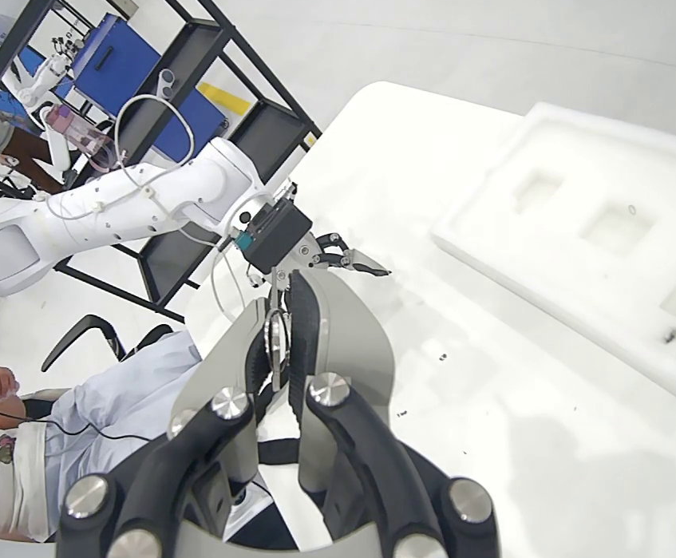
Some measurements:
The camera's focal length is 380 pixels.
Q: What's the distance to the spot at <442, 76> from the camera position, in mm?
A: 1586 mm
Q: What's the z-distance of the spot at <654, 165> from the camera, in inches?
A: 15.8 in
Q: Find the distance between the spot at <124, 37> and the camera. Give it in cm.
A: 175.7 cm
